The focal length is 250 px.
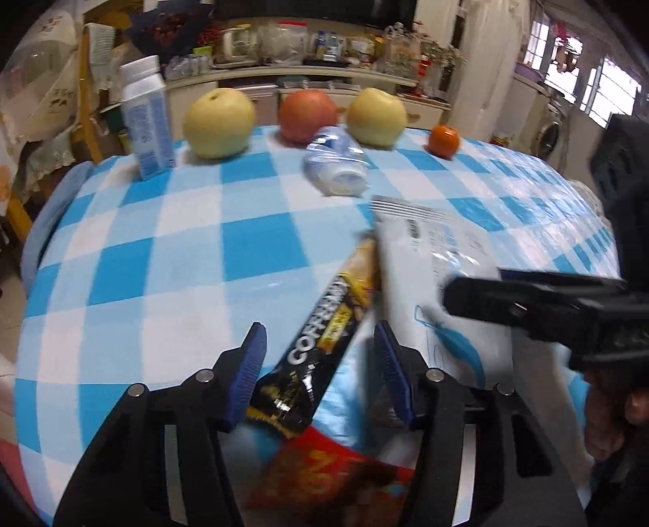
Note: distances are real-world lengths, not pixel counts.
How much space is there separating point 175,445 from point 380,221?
0.572 ft

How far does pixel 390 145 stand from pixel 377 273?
0.242 m

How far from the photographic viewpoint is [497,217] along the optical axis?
231 mm

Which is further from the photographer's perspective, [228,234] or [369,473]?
[228,234]

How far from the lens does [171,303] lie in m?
0.130

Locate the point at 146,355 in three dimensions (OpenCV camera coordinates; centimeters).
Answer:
(-9.7, 5.1, 10.7)

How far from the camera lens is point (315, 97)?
0.237m

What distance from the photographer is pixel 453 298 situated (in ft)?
0.324

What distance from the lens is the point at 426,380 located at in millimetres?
71

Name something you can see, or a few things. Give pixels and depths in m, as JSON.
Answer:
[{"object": "blue-checked tablecloth", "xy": [183, 251], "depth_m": 0.156}, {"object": "red wrapper", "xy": [325, 474], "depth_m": 0.070}, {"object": "black Coffeemix sachet", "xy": [321, 353], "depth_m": 0.107}]

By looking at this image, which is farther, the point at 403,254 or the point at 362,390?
the point at 403,254

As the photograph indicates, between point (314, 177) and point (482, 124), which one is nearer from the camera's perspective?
point (314, 177)

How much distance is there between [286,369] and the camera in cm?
10.0

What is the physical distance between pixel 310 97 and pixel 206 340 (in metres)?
0.261

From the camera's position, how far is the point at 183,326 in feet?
0.402

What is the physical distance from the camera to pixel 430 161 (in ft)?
0.967

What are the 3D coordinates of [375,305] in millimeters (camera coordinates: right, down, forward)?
(33, 24, 144)

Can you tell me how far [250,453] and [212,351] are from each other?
5.6 centimetres
